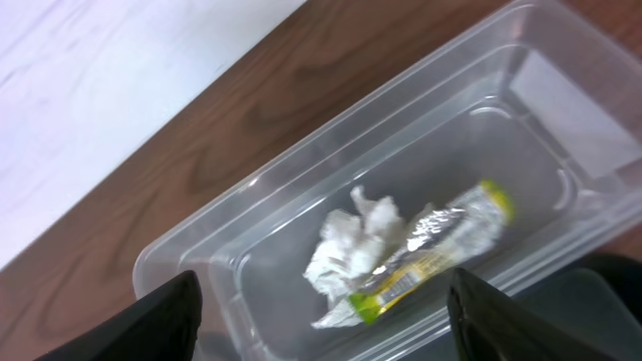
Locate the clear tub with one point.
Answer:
(251, 210)

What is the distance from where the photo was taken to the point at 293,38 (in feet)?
1.19

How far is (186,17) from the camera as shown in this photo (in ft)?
0.97

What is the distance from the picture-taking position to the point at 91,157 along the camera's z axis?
1.160ft

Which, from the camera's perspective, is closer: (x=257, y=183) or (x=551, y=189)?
(x=257, y=183)

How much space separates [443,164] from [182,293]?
0.24 meters

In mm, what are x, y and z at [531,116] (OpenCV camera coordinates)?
(170, -50, 257)

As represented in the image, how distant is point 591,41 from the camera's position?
0.17 meters

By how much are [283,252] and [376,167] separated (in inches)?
4.50

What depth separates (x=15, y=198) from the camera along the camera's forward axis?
0.33m

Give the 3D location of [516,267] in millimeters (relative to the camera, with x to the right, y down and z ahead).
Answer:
(142, 63, 232)

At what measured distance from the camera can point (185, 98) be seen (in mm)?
371

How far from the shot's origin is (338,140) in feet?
0.73

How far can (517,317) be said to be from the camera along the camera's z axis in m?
0.07

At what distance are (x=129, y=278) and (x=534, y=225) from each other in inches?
15.28

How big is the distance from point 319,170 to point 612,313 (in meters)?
0.22

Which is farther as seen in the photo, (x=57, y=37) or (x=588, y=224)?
(x=57, y=37)

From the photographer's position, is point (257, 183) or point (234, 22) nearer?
point (257, 183)
